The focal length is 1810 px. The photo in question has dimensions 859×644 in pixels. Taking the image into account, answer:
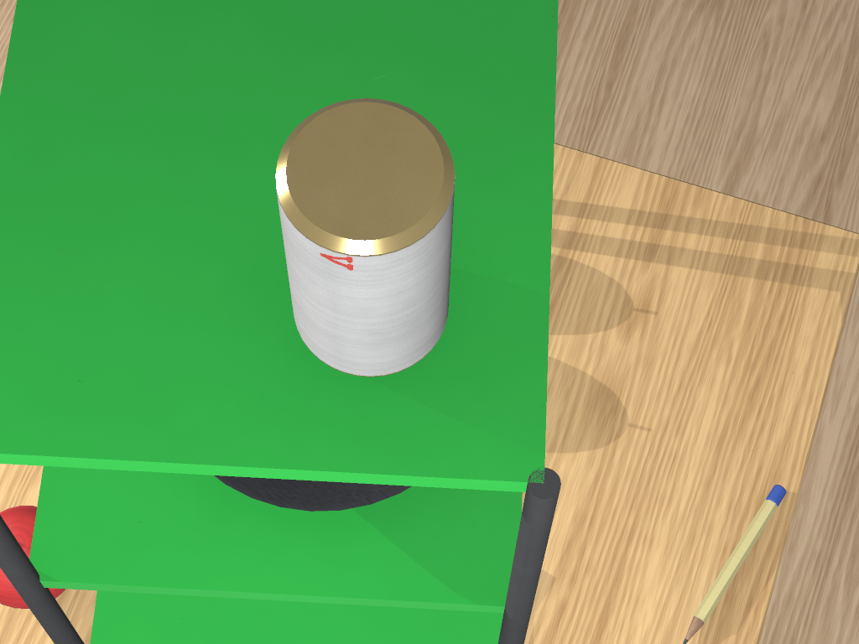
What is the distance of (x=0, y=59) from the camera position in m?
2.459

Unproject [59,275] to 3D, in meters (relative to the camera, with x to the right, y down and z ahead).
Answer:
(-0.159, -0.020, 0.777)

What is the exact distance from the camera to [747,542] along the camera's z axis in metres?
1.328

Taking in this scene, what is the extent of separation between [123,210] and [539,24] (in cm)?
20.9

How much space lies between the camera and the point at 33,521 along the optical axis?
127.3 cm

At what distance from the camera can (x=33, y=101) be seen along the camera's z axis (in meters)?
0.813

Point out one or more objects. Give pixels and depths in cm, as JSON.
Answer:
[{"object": "pencil", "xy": [736, 560], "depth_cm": 132.2}]

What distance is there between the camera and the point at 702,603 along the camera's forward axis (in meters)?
1.311

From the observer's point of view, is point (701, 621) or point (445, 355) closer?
point (445, 355)

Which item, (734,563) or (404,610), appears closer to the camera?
(404,610)

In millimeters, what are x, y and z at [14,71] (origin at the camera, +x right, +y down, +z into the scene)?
(-188, -114, 819)

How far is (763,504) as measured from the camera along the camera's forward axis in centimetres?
134.3

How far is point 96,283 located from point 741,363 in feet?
2.404

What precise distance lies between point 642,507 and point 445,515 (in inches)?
17.45

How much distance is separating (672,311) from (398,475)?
0.707 meters

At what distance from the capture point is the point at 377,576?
3.017ft

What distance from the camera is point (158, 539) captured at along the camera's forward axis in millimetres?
926

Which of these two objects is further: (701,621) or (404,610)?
(701,621)
